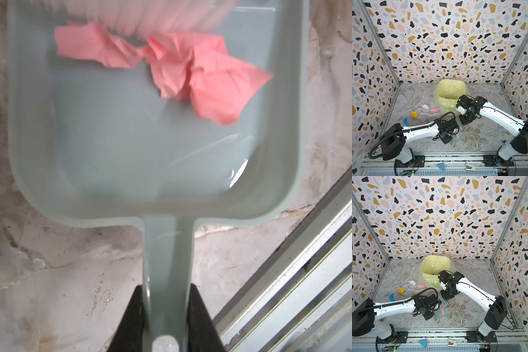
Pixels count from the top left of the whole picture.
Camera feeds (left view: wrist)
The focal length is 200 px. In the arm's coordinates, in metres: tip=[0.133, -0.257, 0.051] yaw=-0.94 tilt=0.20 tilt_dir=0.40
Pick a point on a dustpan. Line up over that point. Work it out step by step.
Dustpan: pixel (143, 145)
Spot straight below the gripper: (161, 300)
Offset right in the picture: about -0.007 m
Offset up in the picture: about 0.066 m
Picture right, in the arm's axes = (cos(yaw), sin(yaw)) = (cos(-0.94), sin(-0.94)) = (0.590, -0.808)
Picture up, in the arm's axes = (-sin(yaw), cos(yaw)) = (0.808, 0.590)
Move = offset right * picture right + offset up * picture up = -0.007 * (0.590, -0.808) + 0.066 * (0.808, 0.590) = (0.049, 0.045) m
Goal = tip + move = (0.133, -0.257) + (0.049, 0.045) = (0.182, -0.212) m
Length of the move = sqrt(0.049^2 + 0.045^2) = 0.067 m
Lined up already (within 0.02 m)? 0.067 >= 0.02, so no
